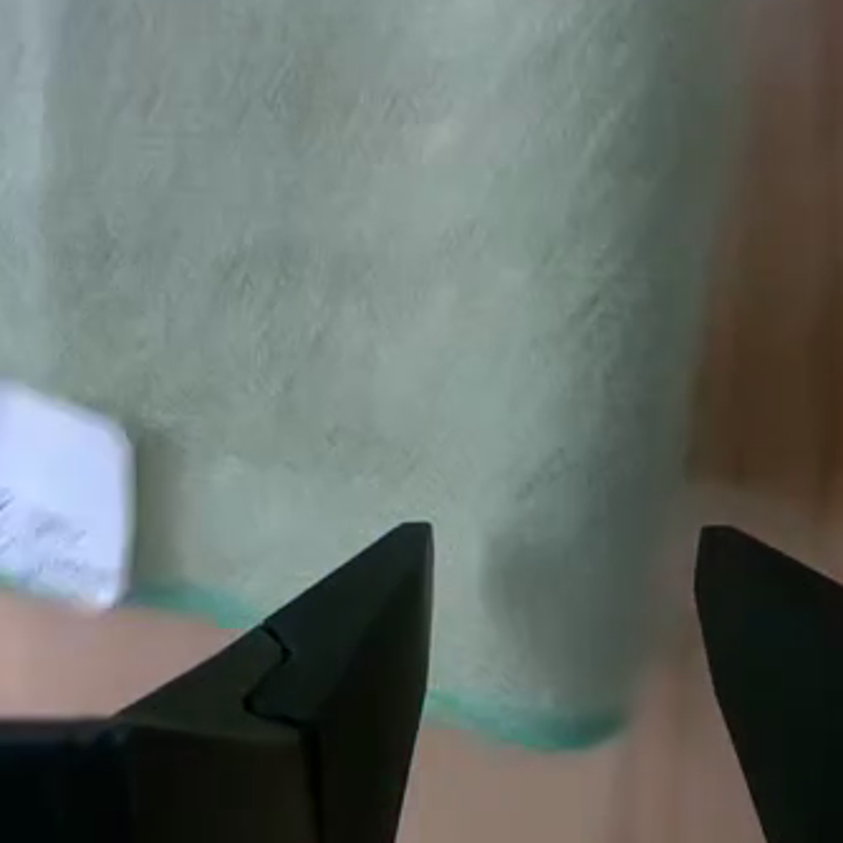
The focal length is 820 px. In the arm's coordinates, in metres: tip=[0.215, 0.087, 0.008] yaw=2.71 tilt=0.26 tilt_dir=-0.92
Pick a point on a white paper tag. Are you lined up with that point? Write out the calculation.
White paper tag: pixel (8, 470)
Going straight down, the gripper lands at: (602, 511)
Gap right in the image ≈ -0.112 m
Gap up in the image ≈ 0.000 m
Image right, in the arm's axes = (cos(yaw), sin(yaw)) = (cos(2.71), sin(2.71)) = (-0.908, 0.418)
Image up, in the arm's axes = (-sin(yaw), cos(yaw)) = (-0.418, -0.908)
Move = gap right * image right + gap up * image up = -0.112 * (-0.908, 0.418) + 0.000 * (-0.418, -0.908) = (0.102, -0.047) m
Goal = tip + move = (0.215, 0.087) + (0.102, -0.047) = (0.317, 0.040) m
Length of the move = sqrt(0.102^2 + (-0.047)^2) = 0.112 m
Lined up (within 0.02 m)? 0.112 >= 0.02, so no
